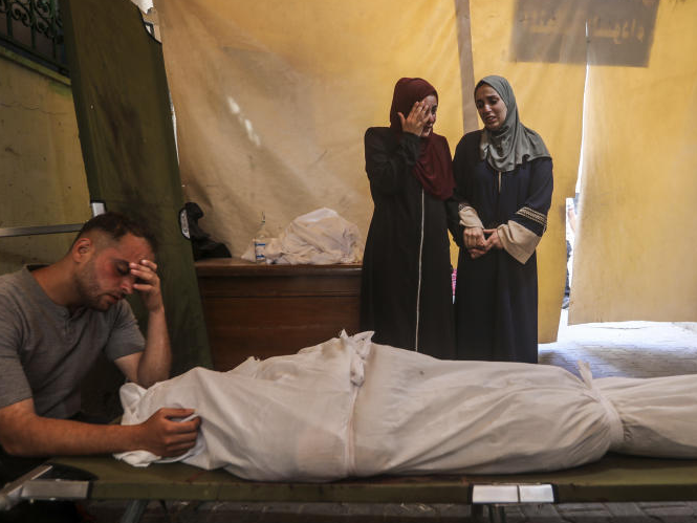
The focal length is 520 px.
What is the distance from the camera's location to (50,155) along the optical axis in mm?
2859

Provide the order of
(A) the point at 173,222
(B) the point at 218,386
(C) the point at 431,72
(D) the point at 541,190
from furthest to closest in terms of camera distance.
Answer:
1. (C) the point at 431,72
2. (A) the point at 173,222
3. (D) the point at 541,190
4. (B) the point at 218,386

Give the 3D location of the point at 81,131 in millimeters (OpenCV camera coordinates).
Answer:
(-1109, -543, 2338)

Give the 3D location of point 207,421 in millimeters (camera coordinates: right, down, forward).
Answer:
(-366, 423, 1395)

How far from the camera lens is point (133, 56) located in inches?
118

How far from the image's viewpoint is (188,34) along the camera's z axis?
4032 mm

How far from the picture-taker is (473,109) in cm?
404

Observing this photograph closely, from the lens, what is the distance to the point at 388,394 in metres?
1.35

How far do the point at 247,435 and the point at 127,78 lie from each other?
7.44 ft

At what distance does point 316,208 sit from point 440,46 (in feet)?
5.22

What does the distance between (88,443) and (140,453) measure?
0.14 m

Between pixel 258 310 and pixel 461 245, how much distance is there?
1.38 metres

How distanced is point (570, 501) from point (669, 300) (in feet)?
12.4

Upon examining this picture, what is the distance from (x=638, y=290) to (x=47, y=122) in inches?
170

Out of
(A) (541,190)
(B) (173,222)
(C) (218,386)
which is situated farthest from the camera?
(B) (173,222)

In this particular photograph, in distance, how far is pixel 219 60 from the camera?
4041 millimetres

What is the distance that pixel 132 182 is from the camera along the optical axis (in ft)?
9.01

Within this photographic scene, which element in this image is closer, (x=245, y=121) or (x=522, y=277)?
(x=522, y=277)

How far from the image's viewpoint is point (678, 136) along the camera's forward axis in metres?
4.03

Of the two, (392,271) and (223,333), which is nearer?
(392,271)

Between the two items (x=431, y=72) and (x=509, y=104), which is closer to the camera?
(x=509, y=104)

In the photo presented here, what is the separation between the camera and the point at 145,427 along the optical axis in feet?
4.64

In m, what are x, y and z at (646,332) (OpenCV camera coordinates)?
(2.96, 0.71, 4.80)
